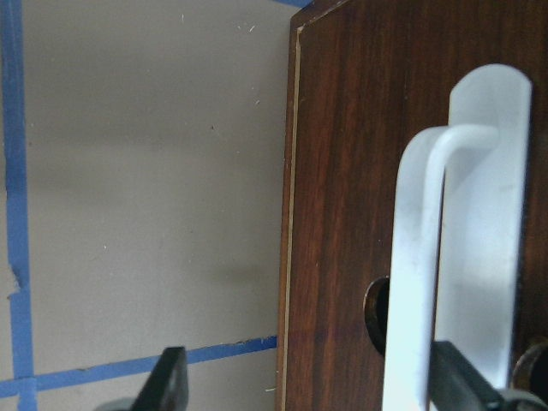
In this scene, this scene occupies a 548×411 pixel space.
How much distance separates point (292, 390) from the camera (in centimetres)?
27.3

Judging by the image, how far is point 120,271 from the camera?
0.240 metres

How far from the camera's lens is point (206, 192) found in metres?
0.259

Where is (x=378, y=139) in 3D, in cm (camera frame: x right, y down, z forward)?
(4.9, -3.1, 19.4)

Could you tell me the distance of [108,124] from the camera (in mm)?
229

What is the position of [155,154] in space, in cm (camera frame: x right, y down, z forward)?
(-7.6, -3.0, 24.2)

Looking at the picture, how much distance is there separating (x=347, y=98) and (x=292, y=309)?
144mm

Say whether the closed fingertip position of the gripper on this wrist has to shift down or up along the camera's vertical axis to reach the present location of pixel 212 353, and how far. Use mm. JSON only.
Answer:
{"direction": "down", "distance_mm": 43}

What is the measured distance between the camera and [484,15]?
14.2cm

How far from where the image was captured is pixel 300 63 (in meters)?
0.261

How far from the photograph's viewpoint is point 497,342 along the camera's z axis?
5.07 inches

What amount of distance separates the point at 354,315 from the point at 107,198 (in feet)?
0.513

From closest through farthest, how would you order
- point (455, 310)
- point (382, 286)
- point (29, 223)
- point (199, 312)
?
point (455, 310) < point (382, 286) < point (29, 223) < point (199, 312)

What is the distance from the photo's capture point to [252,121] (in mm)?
268

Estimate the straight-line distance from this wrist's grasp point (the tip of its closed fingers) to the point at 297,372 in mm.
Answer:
120

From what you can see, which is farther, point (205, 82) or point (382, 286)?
point (205, 82)

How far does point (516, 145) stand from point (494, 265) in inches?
1.55

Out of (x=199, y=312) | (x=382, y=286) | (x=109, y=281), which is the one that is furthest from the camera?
(x=199, y=312)

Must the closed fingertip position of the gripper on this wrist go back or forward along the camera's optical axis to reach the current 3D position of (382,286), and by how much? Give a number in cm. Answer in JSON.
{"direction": "forward", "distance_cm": 3.4}

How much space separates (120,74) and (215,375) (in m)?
0.206

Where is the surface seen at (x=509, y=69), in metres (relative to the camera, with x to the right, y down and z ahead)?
(0.075, -0.044, 0.129)

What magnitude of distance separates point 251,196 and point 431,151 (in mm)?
165

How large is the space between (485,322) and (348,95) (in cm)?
13.2

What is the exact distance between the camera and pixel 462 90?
0.466ft

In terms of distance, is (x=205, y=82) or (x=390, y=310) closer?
(x=390, y=310)

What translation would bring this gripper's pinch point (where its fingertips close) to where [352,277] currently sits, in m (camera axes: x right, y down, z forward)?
(0.029, -0.020, 0.054)

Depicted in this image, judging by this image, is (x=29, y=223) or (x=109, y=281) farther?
(x=109, y=281)
